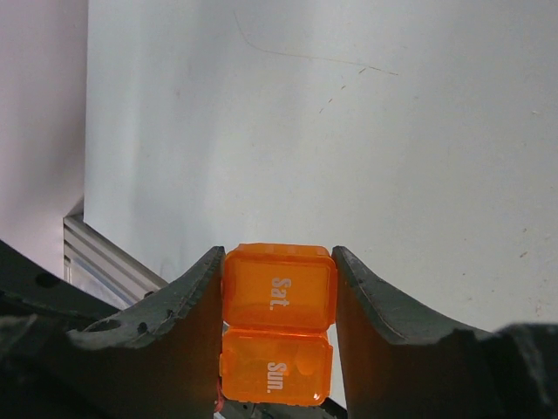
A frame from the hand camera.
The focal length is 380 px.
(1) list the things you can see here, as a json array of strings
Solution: ["orange container with day labels", "black gripper fingers", "white surface with scratches", "grey metal rail"]
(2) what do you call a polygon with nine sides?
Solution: a nonagon
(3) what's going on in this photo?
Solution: a black gripper is holding an orange container with sections marked sat and sun, above a scuffed white surface.
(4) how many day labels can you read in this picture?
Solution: there are two day labels.
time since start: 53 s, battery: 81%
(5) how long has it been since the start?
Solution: it's been 53 s since the start.
(6) What's the distance to the spot at (480, 225) from the camera position? Use mm. Return JSON.
Solution: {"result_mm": 267}
